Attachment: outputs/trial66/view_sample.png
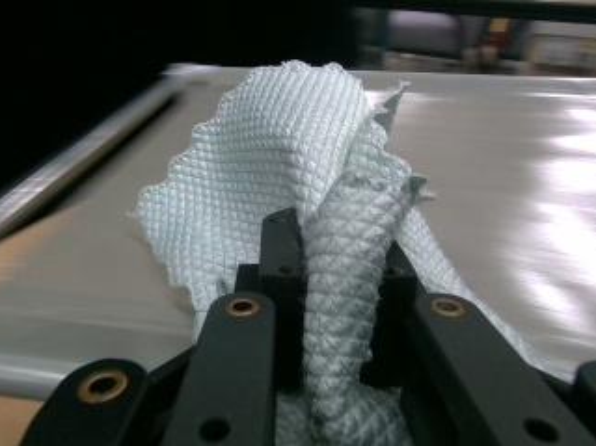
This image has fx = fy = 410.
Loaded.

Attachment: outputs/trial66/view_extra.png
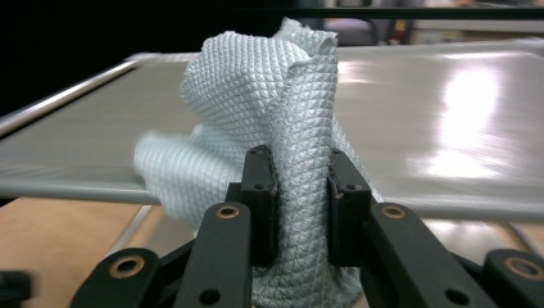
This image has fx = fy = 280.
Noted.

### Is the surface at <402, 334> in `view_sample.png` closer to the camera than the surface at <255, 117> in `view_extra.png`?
Yes.

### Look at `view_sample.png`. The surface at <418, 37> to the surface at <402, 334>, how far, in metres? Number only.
3.44

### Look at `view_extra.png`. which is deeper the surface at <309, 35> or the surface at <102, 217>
surface at <102, 217>

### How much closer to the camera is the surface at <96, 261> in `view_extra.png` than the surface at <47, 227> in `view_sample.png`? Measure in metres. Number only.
0.13

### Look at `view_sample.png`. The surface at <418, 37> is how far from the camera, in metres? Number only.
3.08

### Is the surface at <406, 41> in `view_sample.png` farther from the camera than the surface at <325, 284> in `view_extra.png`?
Yes.

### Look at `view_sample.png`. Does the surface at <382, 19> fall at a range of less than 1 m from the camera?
No.

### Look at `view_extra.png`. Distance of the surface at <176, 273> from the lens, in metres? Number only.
0.06

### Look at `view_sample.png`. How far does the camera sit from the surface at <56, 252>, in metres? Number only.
0.43

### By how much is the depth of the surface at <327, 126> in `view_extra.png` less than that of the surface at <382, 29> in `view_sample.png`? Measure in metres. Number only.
1.78

